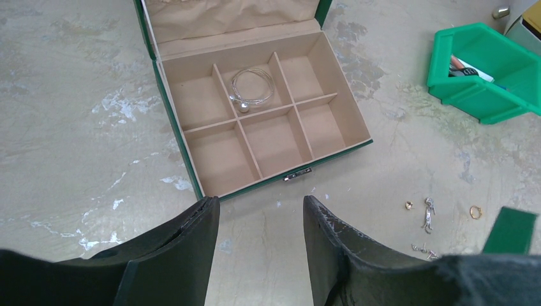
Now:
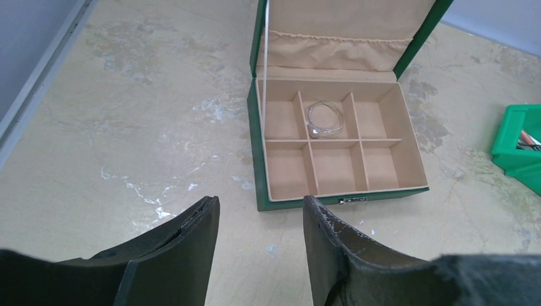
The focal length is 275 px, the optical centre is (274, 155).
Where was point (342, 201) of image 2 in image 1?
[287, 178]
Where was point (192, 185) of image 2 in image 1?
[116, 201]
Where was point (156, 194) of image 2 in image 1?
[74, 225]
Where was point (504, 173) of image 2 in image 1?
[441, 102]
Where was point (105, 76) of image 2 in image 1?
out of view
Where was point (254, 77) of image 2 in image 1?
[153, 59]
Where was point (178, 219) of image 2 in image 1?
on the gripper
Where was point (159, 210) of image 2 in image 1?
[83, 241]
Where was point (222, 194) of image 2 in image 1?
[155, 202]
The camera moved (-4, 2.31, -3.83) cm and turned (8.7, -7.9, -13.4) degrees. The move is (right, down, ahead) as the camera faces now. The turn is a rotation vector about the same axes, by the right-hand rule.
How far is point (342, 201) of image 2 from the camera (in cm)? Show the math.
In image 1: (287, 178)
Lens distortion: small
Without the rotation = (287, 178) rotated by (-8.7, 7.9, 13.4) degrees = (315, 228)
Shift in x = 315 − 342 = -27 px
Pixels from centre = 315 − 274 = 41 px
Depth = (focal length × move right − pixels from centre × move ahead) / shift = (275 × (-4) − 41 × (-3.83)) / (-27) = (-1100 − (-157.03)) / (-27) = -942.97 / (-27) = 34.9 cm
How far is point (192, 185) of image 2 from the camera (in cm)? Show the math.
In image 1: (116, 201)
Lens distortion: small
Without the rotation = (116, 201) rotated by (-8.7, 7.9, 13.4) degrees = (149, 208)
Shift in x = 149 − 192 = -43 px
Pixels from centre = 149 − 274 = -125 px
Depth = (focal length × move right − pixels from centre × move ahead) / shift = (275 × (-4) − (-125) × (-3.83)) / (-43) = (-1100 − 478.75) / (-43) = -1578.75 / (-43) = 36.7 cm
